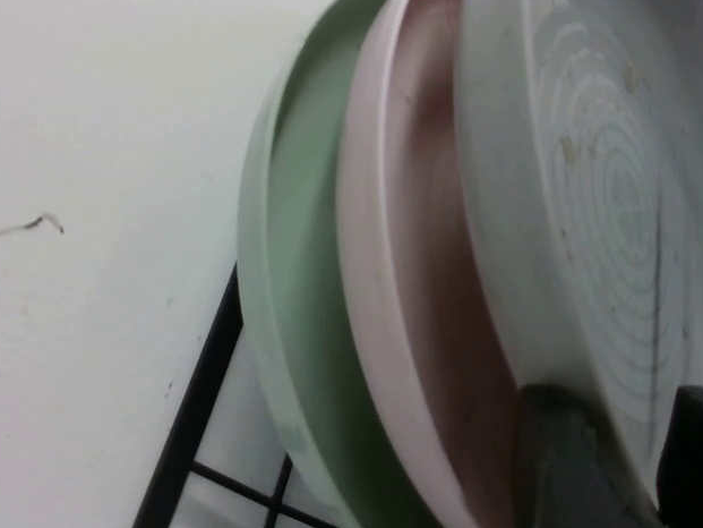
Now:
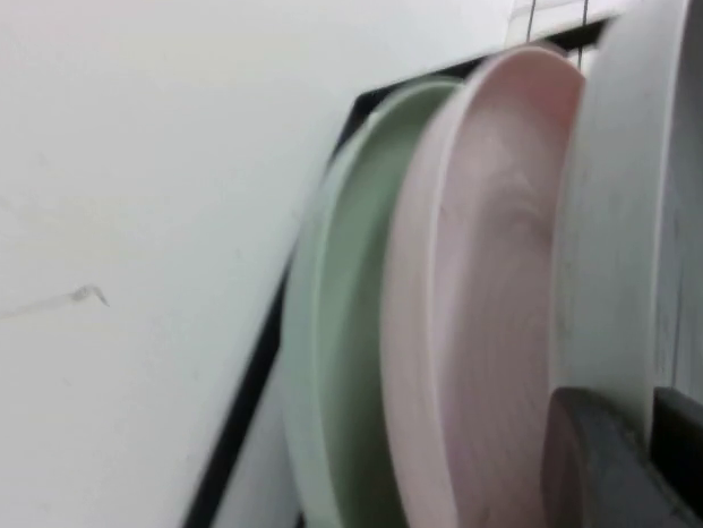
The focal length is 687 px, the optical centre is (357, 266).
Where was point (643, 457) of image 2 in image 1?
on the gripper
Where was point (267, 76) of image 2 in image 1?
[216, 9]
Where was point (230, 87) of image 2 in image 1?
[175, 22]
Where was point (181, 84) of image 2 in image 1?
[119, 20]
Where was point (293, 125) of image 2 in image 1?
[249, 60]
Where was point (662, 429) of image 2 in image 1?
on the gripper
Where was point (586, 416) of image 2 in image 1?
on the gripper
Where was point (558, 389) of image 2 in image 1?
on the gripper
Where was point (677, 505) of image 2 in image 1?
on the gripper
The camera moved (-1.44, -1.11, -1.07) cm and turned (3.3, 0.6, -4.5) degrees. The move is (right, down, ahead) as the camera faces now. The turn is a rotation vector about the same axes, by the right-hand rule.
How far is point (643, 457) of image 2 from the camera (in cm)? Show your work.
In image 1: it moves with the camera, so can't triangulate
Depth by eye ≈ 9.1 cm
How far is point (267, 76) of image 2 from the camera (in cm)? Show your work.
In image 1: (216, 9)
Lens distortion: small
Without the rotation = (216, 9) rotated by (-3.3, -0.6, 4.5) degrees = (230, 42)
Shift in x = 230 − 267 = -37 px
Pixels from centre = 230 − 357 = -127 px
Depth = (focal length × move right − pixels from centre × move ahead) ÷ shift = (687 × (-1.44) − (-127) × (-1.07)) ÷ (-37) = (-989.28 − 135.89) ÷ (-37) = -1125.17 ÷ (-37) = 30.4 cm
